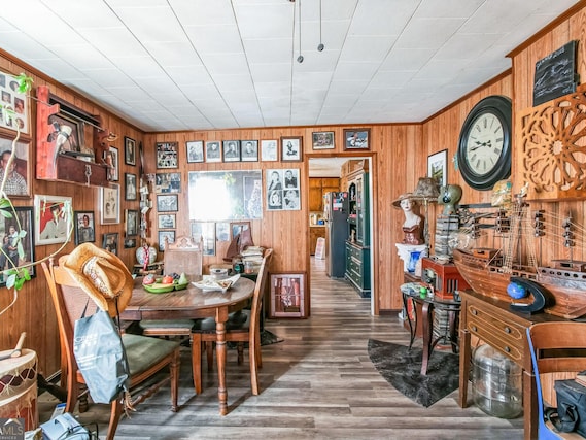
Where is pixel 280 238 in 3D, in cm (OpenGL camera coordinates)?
(-18, -26, -427)

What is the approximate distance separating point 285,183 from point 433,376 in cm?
277

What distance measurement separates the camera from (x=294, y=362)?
2927 millimetres

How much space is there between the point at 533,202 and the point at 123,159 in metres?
4.19

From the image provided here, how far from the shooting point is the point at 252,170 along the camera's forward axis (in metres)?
4.24

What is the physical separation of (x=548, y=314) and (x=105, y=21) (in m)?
3.13

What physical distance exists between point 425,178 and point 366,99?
1165mm

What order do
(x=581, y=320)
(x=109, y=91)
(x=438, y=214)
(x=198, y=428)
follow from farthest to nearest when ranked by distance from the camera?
(x=438, y=214)
(x=109, y=91)
(x=198, y=428)
(x=581, y=320)

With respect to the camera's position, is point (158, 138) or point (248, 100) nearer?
point (248, 100)

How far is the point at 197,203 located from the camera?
427 cm

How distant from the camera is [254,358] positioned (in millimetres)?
2433

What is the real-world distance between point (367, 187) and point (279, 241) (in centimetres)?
191

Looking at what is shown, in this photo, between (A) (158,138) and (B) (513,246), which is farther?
(A) (158,138)

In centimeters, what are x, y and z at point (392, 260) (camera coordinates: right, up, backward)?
(137, -55, -421)

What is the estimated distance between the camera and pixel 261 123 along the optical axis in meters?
3.99

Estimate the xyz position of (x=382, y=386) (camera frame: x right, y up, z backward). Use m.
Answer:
(0.73, -1.36, -2.51)

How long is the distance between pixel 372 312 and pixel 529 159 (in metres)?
2.77

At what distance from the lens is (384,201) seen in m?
4.19

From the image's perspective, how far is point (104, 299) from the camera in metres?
1.69

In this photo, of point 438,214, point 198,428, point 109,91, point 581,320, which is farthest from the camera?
point 438,214

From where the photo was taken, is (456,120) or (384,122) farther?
(384,122)

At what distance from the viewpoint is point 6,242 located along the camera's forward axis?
215 centimetres

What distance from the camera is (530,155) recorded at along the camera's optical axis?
6.96 ft
